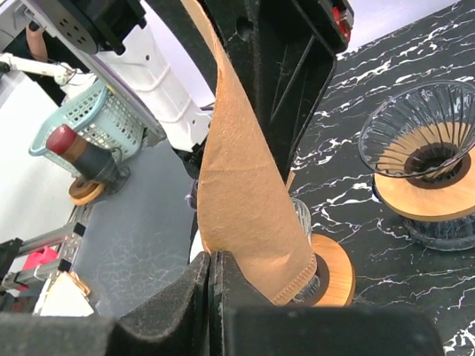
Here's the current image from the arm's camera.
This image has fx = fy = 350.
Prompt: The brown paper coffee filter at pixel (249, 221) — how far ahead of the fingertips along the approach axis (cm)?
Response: 0.9 cm

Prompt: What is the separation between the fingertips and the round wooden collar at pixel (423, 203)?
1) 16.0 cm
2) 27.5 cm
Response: 2

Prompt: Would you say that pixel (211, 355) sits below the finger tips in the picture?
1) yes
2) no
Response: 1

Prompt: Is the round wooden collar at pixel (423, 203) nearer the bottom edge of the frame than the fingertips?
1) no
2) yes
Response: 1

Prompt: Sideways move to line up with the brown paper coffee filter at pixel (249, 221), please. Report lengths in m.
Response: right: 0.016 m

